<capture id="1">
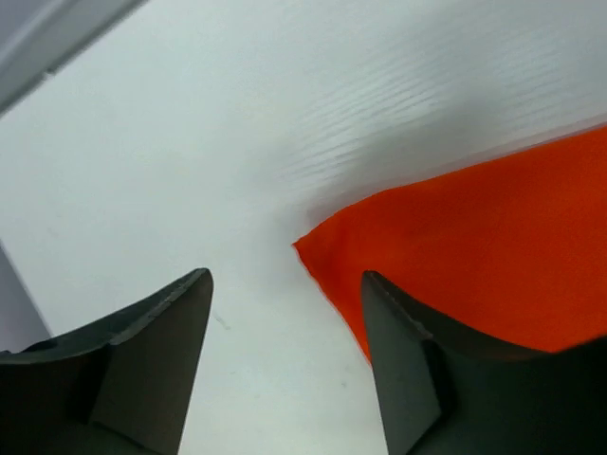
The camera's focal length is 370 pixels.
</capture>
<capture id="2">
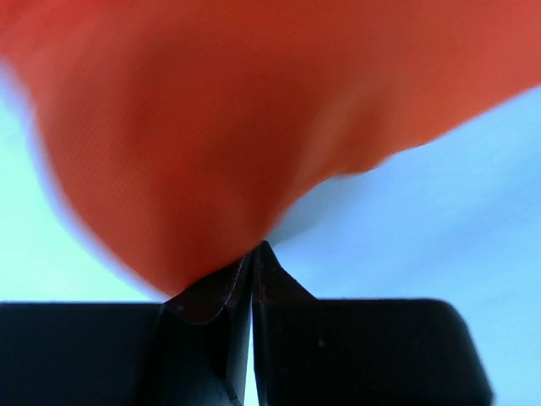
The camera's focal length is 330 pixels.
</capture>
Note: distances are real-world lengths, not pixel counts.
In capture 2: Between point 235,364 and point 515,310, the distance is 17 centimeters.
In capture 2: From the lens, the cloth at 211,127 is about 11 centimeters away.
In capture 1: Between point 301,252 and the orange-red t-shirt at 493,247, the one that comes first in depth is the orange-red t-shirt at 493,247.
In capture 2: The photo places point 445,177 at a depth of 12 centimeters.
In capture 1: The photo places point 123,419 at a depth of 8 centimeters.
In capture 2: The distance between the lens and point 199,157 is 12 centimeters.
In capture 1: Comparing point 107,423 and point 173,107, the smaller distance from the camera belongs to point 107,423.
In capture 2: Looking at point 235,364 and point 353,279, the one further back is point 353,279.
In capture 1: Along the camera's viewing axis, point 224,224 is 22 centimeters out.
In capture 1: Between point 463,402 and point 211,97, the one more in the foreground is point 463,402.
